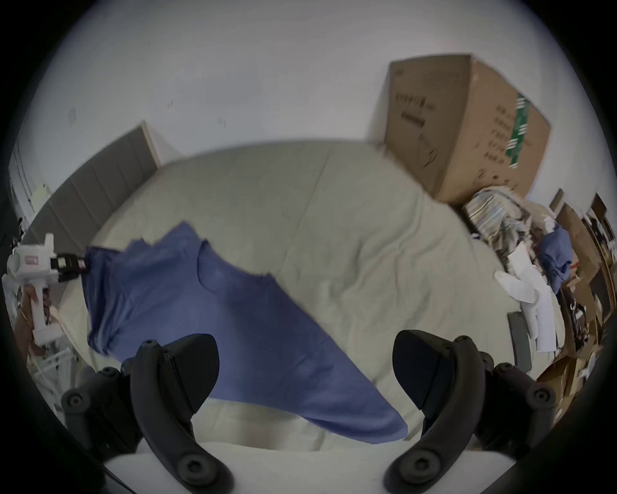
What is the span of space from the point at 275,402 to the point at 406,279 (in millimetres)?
300

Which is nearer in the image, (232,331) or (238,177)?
(232,331)

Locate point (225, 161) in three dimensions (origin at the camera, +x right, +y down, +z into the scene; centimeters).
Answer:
(-37.9, -39.5, 72.3)

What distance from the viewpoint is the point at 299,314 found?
276 mm

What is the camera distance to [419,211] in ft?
1.44

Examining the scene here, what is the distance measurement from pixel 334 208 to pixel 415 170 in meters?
0.42

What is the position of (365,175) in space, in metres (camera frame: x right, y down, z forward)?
(0.195, -0.247, 0.572)

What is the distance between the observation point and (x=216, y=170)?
0.66 m

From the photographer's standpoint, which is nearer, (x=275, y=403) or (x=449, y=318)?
(x=275, y=403)

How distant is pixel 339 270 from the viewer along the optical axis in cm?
32.7

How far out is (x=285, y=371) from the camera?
0.22 m

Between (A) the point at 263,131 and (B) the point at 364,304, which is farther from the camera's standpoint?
(A) the point at 263,131

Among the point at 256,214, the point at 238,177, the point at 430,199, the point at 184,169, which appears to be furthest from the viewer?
the point at 184,169

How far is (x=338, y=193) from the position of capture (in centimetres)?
49.4

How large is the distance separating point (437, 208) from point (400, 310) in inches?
14.70

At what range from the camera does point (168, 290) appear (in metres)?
0.30

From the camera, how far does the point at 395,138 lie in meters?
0.72

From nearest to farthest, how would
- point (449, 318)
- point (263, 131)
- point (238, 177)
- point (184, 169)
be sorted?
1. point (449, 318)
2. point (238, 177)
3. point (184, 169)
4. point (263, 131)

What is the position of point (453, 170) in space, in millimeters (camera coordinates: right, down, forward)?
(427, -227, 396)

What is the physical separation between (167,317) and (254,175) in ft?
1.68

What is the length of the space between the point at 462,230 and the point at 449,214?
7.1 centimetres

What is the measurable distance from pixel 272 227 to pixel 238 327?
9.06 inches

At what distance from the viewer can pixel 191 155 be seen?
912 millimetres
